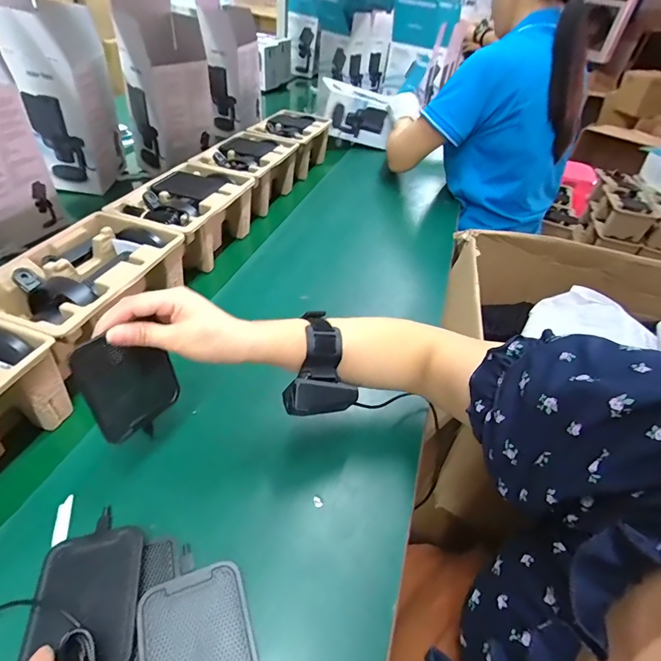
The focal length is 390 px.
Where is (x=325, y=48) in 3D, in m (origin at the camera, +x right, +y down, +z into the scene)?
(-0.020, -1.077, 1.498)

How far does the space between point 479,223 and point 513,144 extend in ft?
0.58

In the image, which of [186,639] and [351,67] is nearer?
[186,639]

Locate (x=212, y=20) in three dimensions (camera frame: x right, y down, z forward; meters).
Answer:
(-0.300, -0.790, 1.000)

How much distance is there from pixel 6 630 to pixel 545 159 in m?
1.14

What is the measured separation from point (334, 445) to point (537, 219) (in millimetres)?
824

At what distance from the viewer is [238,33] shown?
1.02 m

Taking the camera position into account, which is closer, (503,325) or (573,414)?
(573,414)

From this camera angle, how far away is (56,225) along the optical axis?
0.71 meters

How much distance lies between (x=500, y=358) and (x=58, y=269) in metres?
0.50

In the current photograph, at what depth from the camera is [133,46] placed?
2.482ft

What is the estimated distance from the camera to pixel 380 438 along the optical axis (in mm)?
460

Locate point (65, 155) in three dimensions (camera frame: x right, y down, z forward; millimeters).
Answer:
(-521, -345, 772)

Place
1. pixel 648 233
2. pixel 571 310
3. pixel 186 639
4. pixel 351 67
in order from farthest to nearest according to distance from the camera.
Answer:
pixel 351 67, pixel 648 233, pixel 571 310, pixel 186 639

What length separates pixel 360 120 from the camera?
114.7 centimetres

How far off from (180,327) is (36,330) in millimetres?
176

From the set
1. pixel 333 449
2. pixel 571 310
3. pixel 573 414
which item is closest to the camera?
pixel 573 414

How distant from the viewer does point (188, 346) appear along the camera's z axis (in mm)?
333

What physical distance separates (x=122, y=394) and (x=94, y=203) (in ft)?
2.25

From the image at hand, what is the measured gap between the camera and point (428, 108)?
34.38 inches

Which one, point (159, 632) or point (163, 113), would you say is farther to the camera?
point (163, 113)

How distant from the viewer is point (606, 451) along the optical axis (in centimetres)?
21.4

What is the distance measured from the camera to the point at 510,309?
79.3 centimetres
